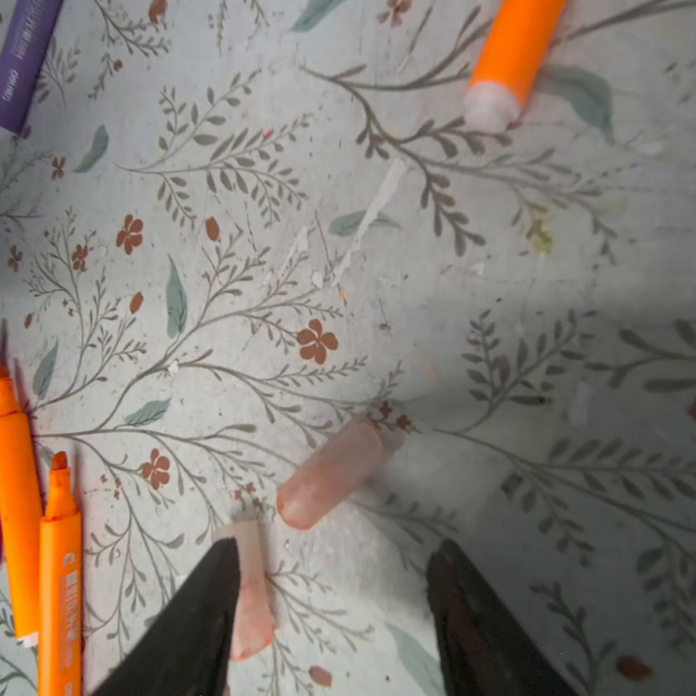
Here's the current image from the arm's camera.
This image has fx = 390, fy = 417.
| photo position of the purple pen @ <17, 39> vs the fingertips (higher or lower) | higher |
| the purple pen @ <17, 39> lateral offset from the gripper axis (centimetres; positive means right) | -15.9 |
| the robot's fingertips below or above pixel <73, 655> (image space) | above |
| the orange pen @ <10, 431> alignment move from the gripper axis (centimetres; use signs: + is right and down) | [-15.6, 3.5] |
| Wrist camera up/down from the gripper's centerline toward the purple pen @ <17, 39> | up |
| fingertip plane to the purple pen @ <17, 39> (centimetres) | 18.2 |
